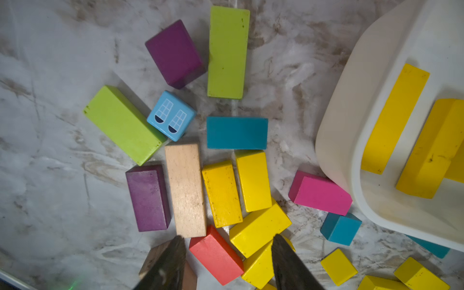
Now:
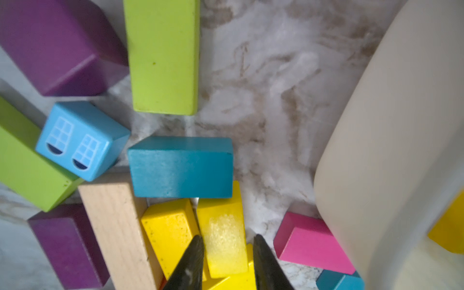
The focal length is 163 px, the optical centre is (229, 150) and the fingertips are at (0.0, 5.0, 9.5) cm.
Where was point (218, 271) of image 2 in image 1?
[252, 205]
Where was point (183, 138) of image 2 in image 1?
[230, 116]
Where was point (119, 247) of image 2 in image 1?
[185, 193]
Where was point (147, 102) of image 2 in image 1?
[216, 91]
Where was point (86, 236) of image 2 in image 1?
[161, 186]
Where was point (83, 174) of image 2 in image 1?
[172, 136]
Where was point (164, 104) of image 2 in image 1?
[226, 92]
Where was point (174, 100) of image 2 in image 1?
[232, 89]
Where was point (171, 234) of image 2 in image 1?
[221, 182]
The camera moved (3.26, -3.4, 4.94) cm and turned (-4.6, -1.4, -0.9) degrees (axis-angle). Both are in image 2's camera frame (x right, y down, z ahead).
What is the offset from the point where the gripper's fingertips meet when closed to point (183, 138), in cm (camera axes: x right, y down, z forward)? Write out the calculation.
Match in image 1: (230, 116)
Lens distortion: small
Corrected for the turn = (230, 116) rotated by (4.6, 1.4, 0.9) degrees = (235, 102)
Disparity in x = 235 - 183 = 52 px
Pixels from centre = 235 - 229 = 6 px
Depth = (focal length × move right - pixels from centre × move ahead) / disparity = (163 × 3.26 - 6 × 4.94) / 52 = (531.38 - 29.64) / 52 = 501.74 / 52 = 9.6 cm
Right of the camera = (x - centre x) × depth / focal length = (183 - 229) × 9.6 / 163 = -2.7 cm
Down from the camera = (y - centre y) × depth / focal length = (138 - 150) × 9.6 / 163 = -0.7 cm
From the fingertips = (right, down, depth) - fingertips = (-2.7, -0.7, 9.6) - (0.0, 5.0, 9.5) = (-2.7, -5.7, 0.1) cm
Is that point where the fingertips would close? no
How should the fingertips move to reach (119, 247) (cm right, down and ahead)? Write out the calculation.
Match in image 1: (185, 193)
Lens distortion: small
Corrected for the turn = (185, 193) rotated by (4.6, 1.4, 0.9) degrees = (189, 178)
Disparity in x = 189 - 119 = 70 px
Pixels from centre = 189 - 229 = -40 px
Depth = (focal length × move right - pixels from centre × move ahead) / disparity = (163 × 3.26 - (-40) × 4.94) / 70 = (531.38 - (-197.6)) / 70 = 728.98 / 70 = 10.4 cm
Right of the camera ≈ -7.0 cm
Down from the camera ≈ 5.7 cm
From the fingertips = (right, down, depth) - fingertips = (-7.0, 5.7, 10.4) - (0.0, 5.0, 9.5) = (-7.0, 0.7, 0.9) cm
Is that point where the fingertips would close? no
